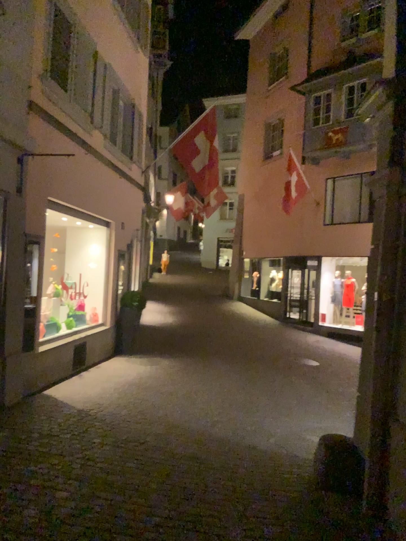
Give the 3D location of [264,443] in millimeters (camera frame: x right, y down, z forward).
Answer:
(655, 1889, 4777)

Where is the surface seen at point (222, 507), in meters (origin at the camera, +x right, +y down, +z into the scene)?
(0.15, 1.83, 3.41)

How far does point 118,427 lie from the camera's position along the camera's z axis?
485 cm

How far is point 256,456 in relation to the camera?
4.48m

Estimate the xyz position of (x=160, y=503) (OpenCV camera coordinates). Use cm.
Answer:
(-31, 177, 337)

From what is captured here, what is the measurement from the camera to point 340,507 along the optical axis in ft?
11.2

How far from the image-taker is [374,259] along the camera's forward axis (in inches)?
143

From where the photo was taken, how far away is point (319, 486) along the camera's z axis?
12.2 ft

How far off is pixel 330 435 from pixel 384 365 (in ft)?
3.19

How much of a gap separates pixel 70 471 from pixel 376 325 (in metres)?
2.70

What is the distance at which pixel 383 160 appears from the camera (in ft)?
12.6

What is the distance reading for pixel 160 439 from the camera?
466 cm

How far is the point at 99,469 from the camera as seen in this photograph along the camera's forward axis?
12.4ft

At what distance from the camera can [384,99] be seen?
12.4 feet
